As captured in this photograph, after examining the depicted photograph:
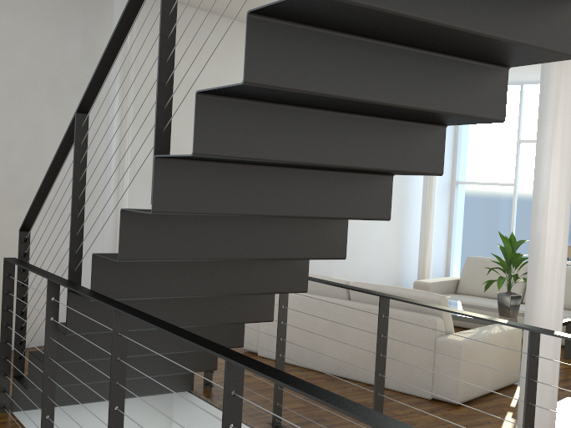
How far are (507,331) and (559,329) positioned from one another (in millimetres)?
1357

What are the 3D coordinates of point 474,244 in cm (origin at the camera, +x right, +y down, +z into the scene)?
(222, 35, 864)

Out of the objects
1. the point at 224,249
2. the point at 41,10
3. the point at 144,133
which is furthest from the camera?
the point at 144,133

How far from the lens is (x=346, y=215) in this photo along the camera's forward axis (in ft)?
8.35

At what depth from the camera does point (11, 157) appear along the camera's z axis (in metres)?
4.52

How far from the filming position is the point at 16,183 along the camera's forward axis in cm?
456

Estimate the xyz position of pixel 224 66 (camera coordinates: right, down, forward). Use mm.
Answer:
(-475, -1162, 5831)

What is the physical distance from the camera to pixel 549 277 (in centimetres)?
290

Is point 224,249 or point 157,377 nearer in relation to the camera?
point 224,249

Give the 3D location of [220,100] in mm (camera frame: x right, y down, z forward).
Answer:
(-172, -302, 1976)

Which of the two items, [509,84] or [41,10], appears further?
[509,84]

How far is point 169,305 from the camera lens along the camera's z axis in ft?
9.85

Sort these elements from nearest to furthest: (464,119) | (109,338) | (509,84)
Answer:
(464,119) < (109,338) < (509,84)

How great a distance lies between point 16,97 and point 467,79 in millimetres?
3233

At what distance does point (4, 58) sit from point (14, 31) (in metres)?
0.18

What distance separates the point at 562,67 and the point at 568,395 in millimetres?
2148

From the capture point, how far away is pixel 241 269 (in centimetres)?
289

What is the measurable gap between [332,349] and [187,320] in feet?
5.04

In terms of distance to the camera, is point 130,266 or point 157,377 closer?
point 130,266

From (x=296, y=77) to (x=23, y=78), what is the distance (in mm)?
3226

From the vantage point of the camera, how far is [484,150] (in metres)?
8.58

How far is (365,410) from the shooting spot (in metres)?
1.29

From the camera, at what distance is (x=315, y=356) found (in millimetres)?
4465
